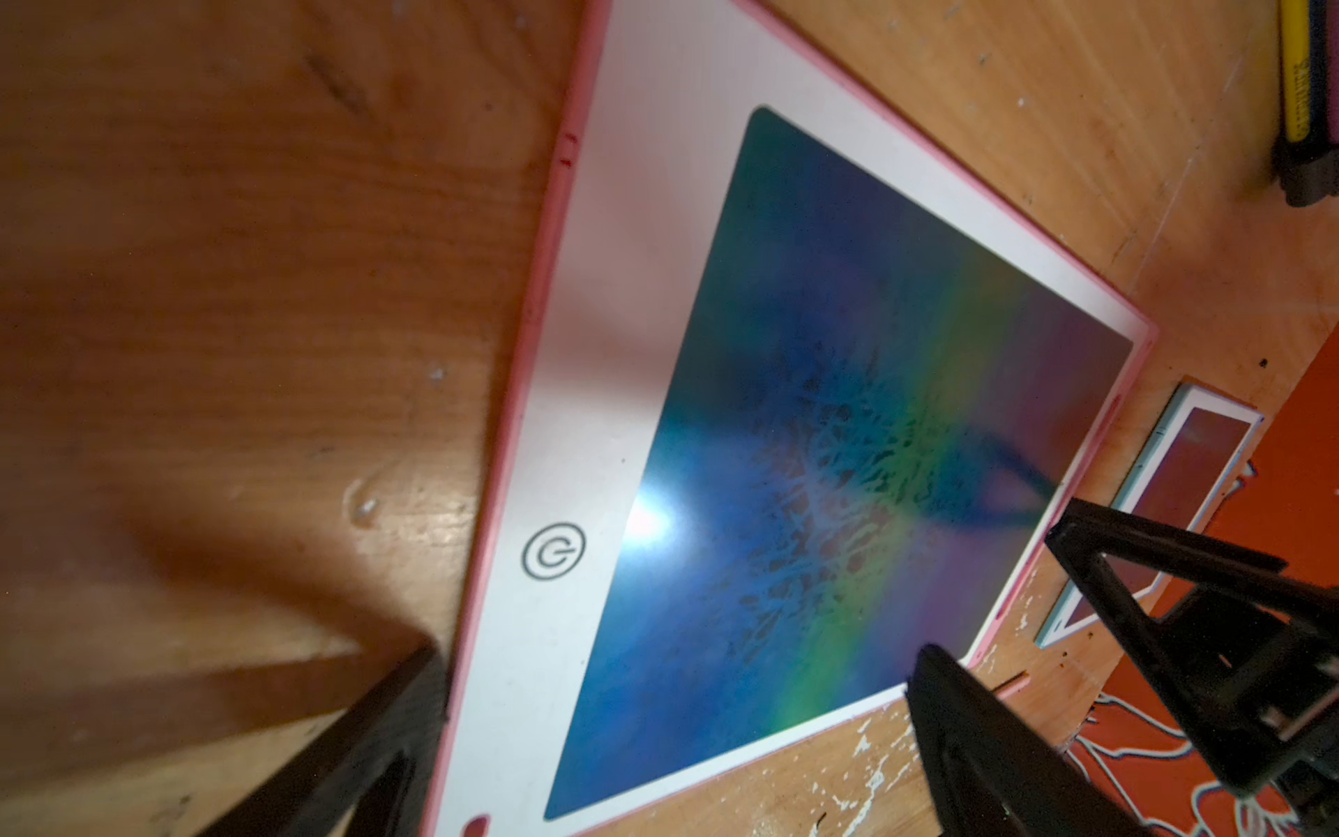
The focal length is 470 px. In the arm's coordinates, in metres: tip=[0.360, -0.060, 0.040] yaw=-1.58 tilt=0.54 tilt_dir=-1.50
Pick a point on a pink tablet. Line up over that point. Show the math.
Pink tablet: at (825, 370)
Where the gripper would land: (630, 600)
Gap right in the picture ≈ 0.055 m
Gap up in the picture ≈ 0.046 m
Picture right, in the arm's axes = (cos(yaw), sin(yaw)) = (cos(-1.58), sin(-1.58)) = (-0.009, -1.000)
Picture up, in the arm's axes = (-sin(yaw), cos(yaw)) = (1.000, -0.009)
Move = gap right × picture right + gap up × picture up = 0.055 × (-0.009, -1.000) + 0.046 × (1.000, -0.009) = (0.046, -0.055) m
Target = tip + move = (0.360, -0.060) + (0.046, -0.055) = (0.406, -0.115) m
Length of the move = √(0.046² + (-0.055)²) = 0.072 m
Lined up before the move (within 0.02 m)? 0.072 ≥ 0.02, so no
